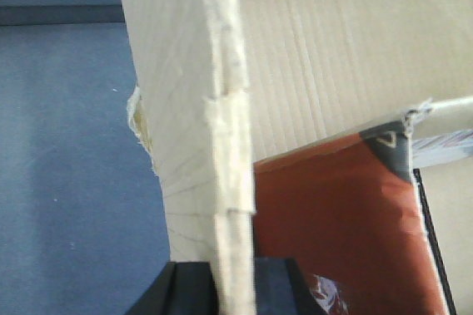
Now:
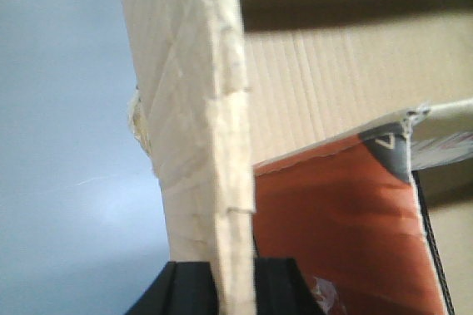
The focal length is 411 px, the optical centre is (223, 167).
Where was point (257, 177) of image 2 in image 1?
[258, 175]
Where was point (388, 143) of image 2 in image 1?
[389, 142]
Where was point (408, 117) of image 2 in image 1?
[410, 116]
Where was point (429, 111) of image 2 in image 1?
[431, 110]
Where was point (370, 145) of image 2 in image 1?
[371, 144]
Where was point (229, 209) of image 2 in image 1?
[229, 210]
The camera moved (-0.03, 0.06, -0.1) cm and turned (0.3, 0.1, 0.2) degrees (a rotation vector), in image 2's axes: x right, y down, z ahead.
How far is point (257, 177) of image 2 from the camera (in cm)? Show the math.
Match in image 1: (258, 175)
Lens distortion: small
Without the rotation = (258, 175) rotated by (-0.3, -0.1, -0.2) degrees = (257, 177)
Disparity in x = 257 − 257 = 0 px, too small to triangulate
Estimated depth ≈ 24.7 cm
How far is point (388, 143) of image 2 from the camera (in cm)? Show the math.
Match in image 1: (389, 142)
Lens distortion: small
Without the rotation = (389, 142) rotated by (-0.3, -0.1, -0.2) degrees = (388, 144)
Disparity in y = 144 − 143 = 1 px, too small to triangulate
Estimated depth ≈ 14.1 cm
